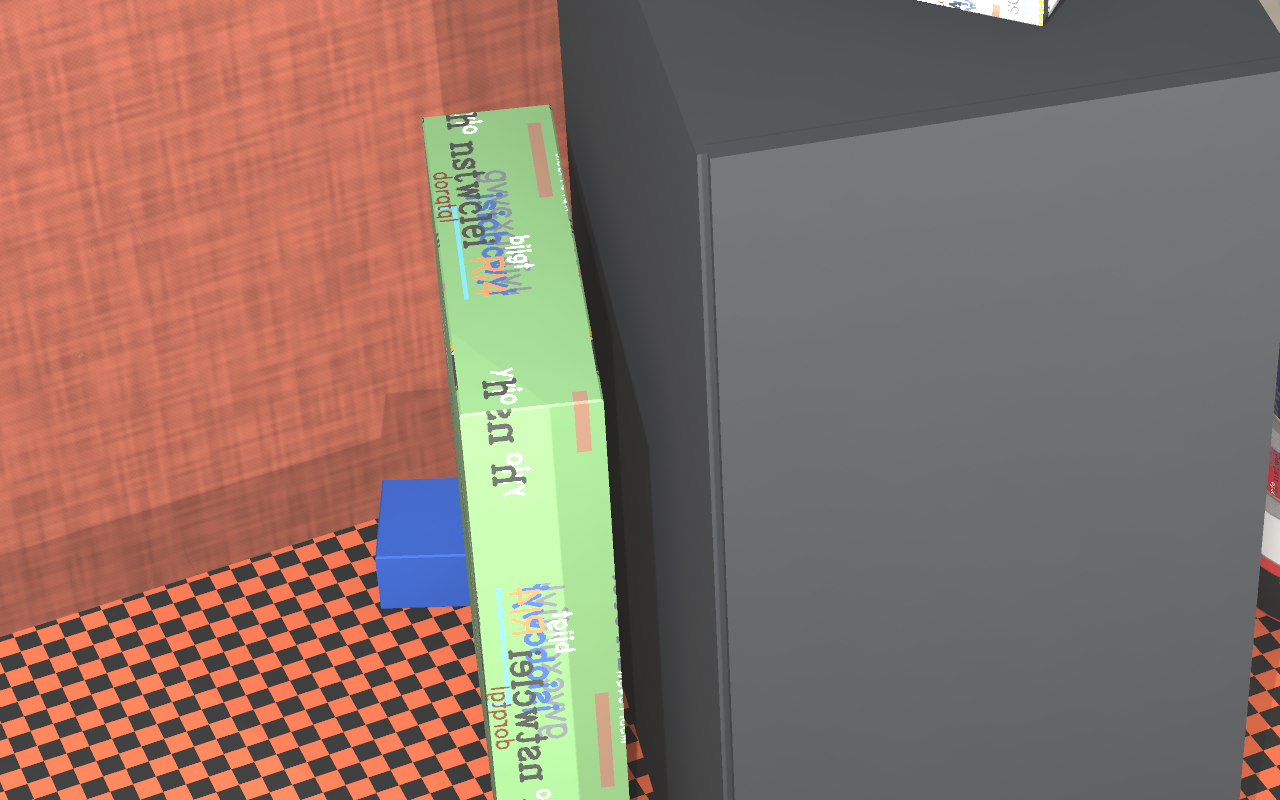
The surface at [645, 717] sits 1.54 m from the camera.
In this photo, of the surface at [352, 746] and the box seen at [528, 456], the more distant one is the surface at [352, 746].
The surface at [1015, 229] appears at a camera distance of 1.19 m.
